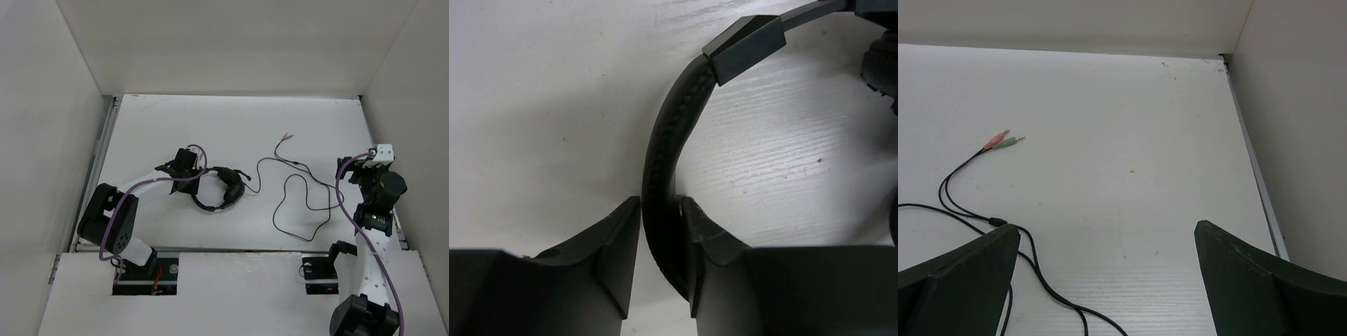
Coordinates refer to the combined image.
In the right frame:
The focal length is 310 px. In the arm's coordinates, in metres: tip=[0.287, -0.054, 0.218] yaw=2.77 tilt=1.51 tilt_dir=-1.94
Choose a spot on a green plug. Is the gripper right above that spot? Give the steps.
Green plug: at (1002, 142)
Going straight down, the gripper lands at: (1104, 327)
Error right in the picture ≈ -0.147 m
Error up in the picture ≈ 0.238 m
Picture right, in the arm's axes = (cos(yaw), sin(yaw)) = (cos(2.77), sin(2.77)) = (-0.932, 0.363)
Picture up, in the arm's axes = (-sin(yaw), cos(yaw)) = (-0.363, -0.932)
Move = error right × picture right + error up × picture up = -0.147 × (-0.932, 0.363) + 0.238 × (-0.363, -0.932) = (0.051, -0.275) m
Target = tip + move = (0.287, -0.054) + (0.051, -0.275) = (0.338, -0.329) m
Distance to move = √(0.051² + (-0.275)²) = 0.280 m
Lined up (within 0.02 m)? 0.280 ≥ 0.02, so no
